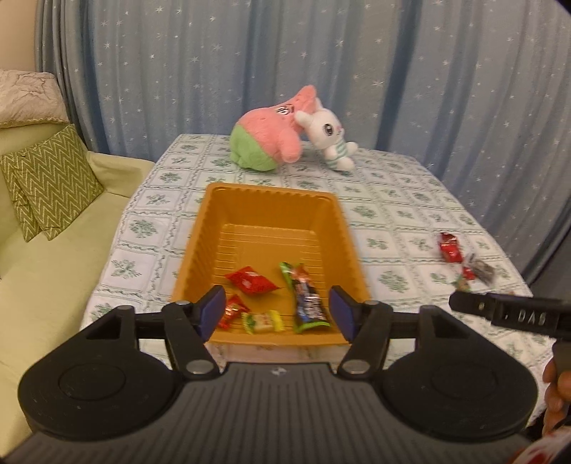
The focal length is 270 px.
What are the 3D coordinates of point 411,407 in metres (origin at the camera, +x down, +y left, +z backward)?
(0.039, -0.029, -0.042)

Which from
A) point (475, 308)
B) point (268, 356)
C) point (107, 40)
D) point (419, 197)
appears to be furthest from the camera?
point (107, 40)

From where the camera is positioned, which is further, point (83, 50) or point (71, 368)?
point (83, 50)

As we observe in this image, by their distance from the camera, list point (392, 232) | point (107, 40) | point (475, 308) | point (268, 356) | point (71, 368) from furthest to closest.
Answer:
point (107, 40), point (392, 232), point (268, 356), point (475, 308), point (71, 368)

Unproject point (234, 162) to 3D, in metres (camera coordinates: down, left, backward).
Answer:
(-0.150, 0.104, -0.617)

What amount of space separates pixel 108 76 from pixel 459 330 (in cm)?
133.8

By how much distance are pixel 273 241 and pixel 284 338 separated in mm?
212

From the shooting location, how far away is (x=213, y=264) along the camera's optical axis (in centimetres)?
36.6

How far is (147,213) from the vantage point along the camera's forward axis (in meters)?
0.433

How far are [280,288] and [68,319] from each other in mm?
678

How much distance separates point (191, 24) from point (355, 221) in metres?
0.850

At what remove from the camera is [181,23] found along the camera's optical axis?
69.6cm

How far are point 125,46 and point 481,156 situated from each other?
150.2cm

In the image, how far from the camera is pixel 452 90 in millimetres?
708

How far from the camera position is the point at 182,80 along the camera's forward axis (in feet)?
2.730

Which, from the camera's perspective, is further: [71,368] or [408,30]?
[408,30]

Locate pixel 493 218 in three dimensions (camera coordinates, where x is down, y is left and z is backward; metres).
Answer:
(-0.033, -1.047, -0.983)

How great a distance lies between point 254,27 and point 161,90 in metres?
0.428

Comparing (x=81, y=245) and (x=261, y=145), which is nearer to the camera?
(x=261, y=145)

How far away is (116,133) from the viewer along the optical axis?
1.047 meters

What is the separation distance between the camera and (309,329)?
0.973 feet

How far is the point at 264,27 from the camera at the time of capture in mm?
737

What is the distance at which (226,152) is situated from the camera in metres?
0.664
